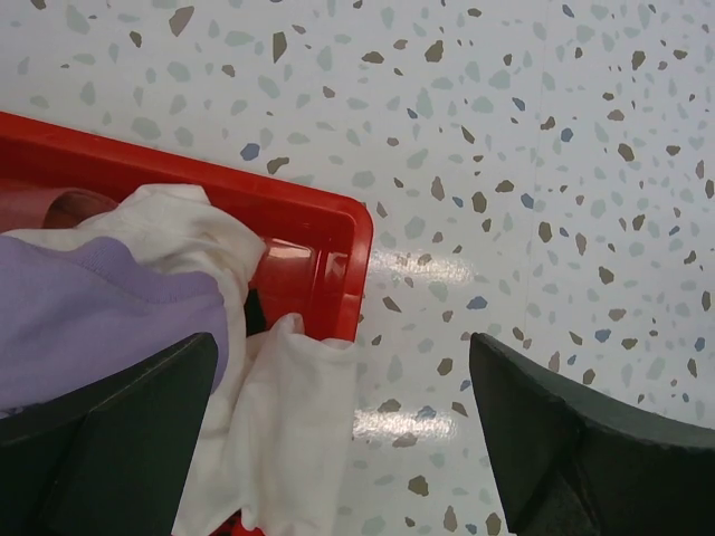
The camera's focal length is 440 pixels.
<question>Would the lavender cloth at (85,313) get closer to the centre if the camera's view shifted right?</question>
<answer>No.</answer>
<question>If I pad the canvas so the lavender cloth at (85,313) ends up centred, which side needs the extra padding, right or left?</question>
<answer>Left.</answer>
